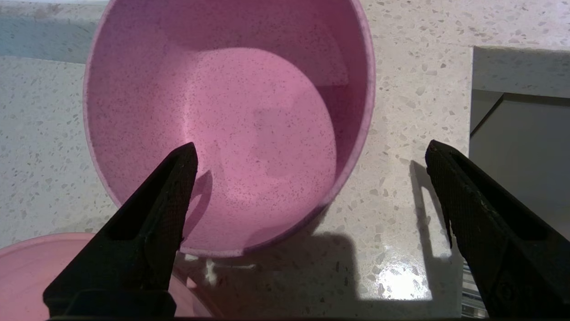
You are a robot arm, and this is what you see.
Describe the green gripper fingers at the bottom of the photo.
The gripper fingers are black, not green.
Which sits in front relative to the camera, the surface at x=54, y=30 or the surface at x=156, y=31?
the surface at x=156, y=31
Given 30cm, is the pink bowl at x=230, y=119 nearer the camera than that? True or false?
true
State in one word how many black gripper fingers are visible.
Two
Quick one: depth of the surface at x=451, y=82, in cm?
16.5cm
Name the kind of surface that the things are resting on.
A light speckled countertop
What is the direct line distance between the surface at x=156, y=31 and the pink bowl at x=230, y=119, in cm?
5.8cm
